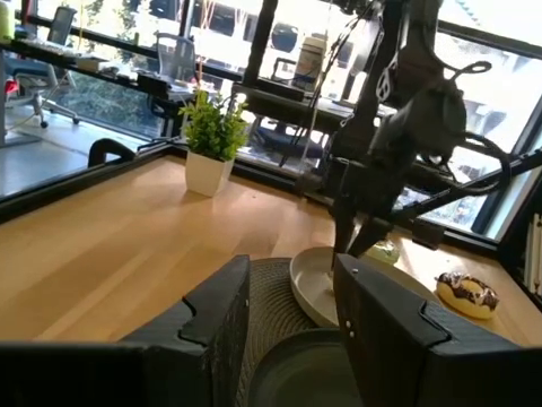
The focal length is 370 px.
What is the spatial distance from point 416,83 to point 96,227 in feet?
1.462

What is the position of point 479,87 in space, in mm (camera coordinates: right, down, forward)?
(1773, -986, 3147)

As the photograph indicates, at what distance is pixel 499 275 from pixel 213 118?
23.60 inches

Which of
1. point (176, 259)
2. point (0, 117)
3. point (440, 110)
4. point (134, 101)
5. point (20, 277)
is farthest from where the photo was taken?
point (134, 101)

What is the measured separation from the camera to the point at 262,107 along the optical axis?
1150mm

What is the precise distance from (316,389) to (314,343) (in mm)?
38

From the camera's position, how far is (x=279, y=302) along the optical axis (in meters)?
0.413

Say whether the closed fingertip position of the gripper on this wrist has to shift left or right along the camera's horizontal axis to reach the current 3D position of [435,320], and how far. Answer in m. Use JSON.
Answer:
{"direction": "right", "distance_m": 0.022}

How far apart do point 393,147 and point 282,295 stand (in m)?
0.210

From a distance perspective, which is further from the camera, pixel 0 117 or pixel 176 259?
pixel 0 117

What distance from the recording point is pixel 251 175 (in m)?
0.806

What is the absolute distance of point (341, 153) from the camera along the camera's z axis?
2.294ft

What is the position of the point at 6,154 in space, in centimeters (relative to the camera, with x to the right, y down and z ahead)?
(-215.5, -40.0, 289.7)

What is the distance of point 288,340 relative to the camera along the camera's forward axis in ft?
1.027

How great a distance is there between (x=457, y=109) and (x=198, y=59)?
343.3cm

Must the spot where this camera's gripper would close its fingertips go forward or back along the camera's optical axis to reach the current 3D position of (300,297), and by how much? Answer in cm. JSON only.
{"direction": "forward", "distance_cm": 29.5}

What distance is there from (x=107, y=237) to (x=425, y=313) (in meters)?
0.435

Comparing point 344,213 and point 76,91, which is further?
point 76,91

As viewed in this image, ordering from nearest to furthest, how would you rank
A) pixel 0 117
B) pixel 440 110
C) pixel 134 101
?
pixel 440 110, pixel 0 117, pixel 134 101

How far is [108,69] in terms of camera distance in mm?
2123

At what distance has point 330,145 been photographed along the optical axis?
71.0 centimetres

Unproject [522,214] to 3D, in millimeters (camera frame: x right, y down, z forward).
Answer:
(499, 21, 733)

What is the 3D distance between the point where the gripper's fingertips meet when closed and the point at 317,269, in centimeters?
39.4

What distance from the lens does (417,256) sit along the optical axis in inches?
26.24

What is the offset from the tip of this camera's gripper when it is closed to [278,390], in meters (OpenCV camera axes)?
(-0.002, 0.128, 0.178)

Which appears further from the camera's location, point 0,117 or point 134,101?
point 134,101

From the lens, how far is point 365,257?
20.90 inches
